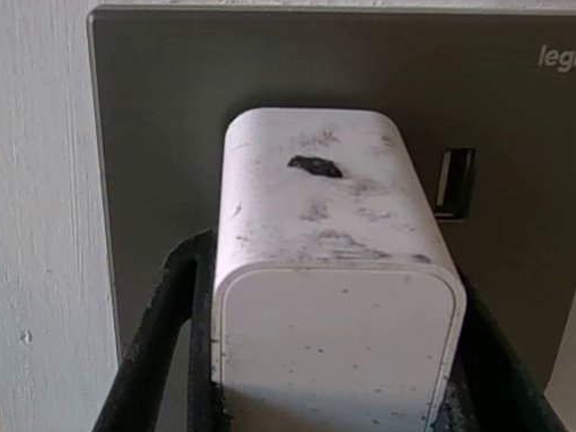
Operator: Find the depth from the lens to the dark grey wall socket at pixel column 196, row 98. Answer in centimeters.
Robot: 12.3 centimeters
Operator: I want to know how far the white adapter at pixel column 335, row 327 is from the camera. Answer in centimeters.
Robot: 9.0 centimeters
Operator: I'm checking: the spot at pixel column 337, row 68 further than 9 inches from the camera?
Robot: Nope
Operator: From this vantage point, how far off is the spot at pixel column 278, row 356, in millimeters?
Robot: 92 millimeters
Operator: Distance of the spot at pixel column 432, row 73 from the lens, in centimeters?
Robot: 12.4 centimeters
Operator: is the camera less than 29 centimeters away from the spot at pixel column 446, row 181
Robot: Yep
